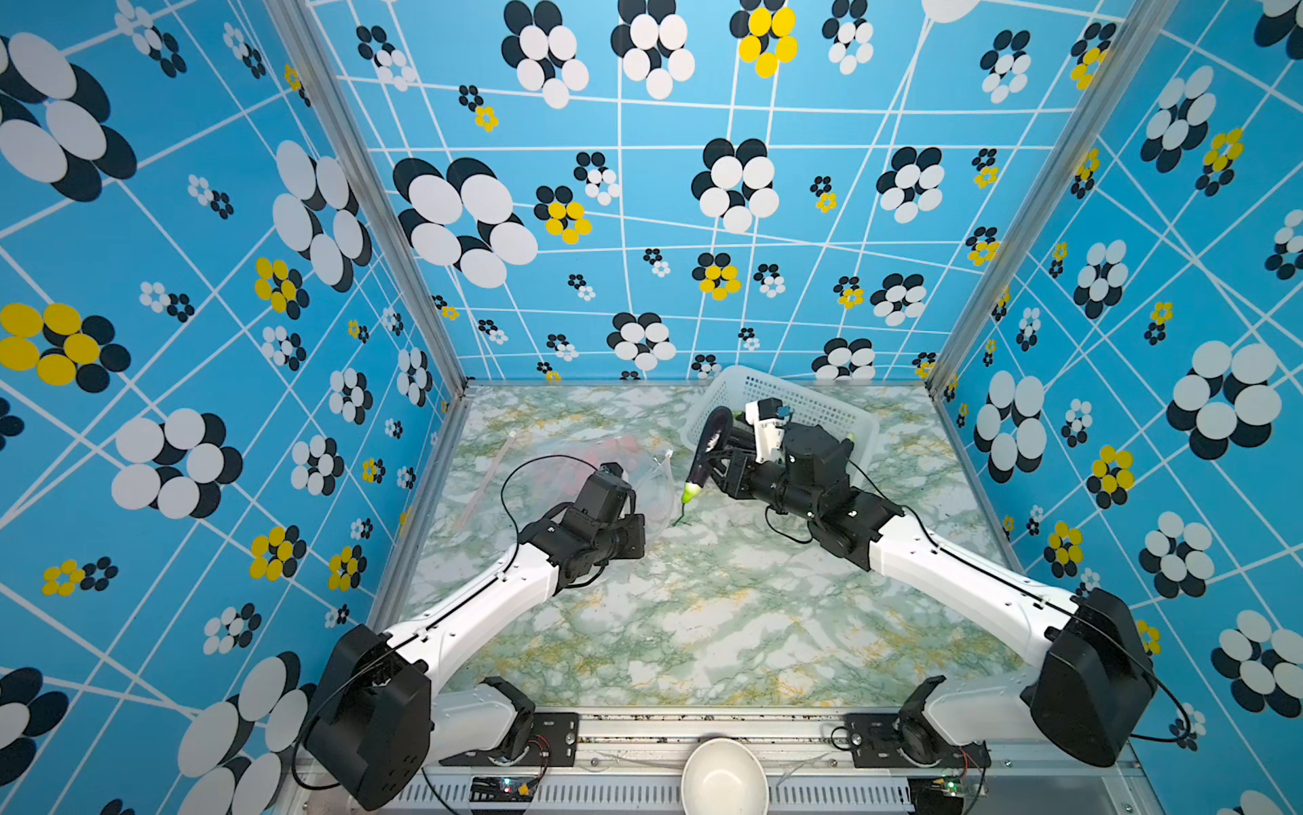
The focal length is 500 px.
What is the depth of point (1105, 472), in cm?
79.3
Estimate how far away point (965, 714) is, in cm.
58.0
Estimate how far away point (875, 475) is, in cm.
105.9
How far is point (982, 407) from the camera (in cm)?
109.2
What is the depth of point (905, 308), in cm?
110.3
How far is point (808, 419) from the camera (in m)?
1.101
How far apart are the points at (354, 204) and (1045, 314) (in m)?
1.256
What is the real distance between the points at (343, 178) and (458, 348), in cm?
42.2
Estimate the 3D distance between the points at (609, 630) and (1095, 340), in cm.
93.5
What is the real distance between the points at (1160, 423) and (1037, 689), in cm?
51.1
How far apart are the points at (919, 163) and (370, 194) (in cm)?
96.5
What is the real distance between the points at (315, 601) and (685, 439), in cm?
67.4
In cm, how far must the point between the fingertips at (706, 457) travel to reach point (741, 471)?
11.0
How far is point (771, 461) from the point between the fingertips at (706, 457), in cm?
11.1
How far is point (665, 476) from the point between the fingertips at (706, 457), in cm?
12.9
